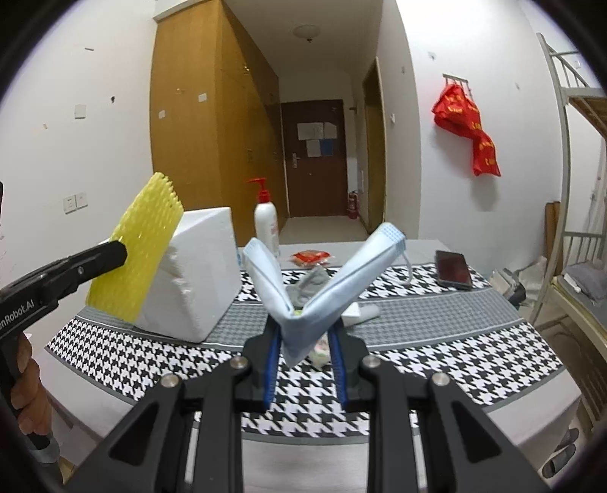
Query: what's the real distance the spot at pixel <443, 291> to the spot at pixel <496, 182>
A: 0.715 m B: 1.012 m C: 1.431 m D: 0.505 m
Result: C: 1.431 m
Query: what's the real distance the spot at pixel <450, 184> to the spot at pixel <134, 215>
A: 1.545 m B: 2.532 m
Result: A: 1.545 m
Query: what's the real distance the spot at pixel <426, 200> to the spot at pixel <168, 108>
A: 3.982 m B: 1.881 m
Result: B: 1.881 m
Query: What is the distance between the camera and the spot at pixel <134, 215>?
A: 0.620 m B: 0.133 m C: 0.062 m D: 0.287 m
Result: B: 0.133 m
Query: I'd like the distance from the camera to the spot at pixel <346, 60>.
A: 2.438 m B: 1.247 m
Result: A: 2.438 m
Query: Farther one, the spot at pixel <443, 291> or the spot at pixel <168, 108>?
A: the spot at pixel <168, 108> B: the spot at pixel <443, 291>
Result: A: the spot at pixel <168, 108>
